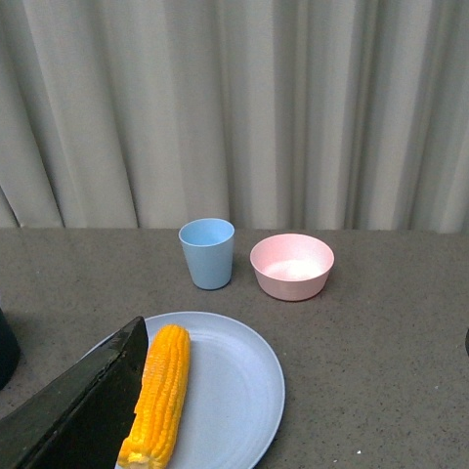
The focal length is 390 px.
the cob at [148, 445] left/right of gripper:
Left
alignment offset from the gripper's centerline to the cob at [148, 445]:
Left 10.5 cm, down 23.1 cm
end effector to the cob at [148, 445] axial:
11.1 cm
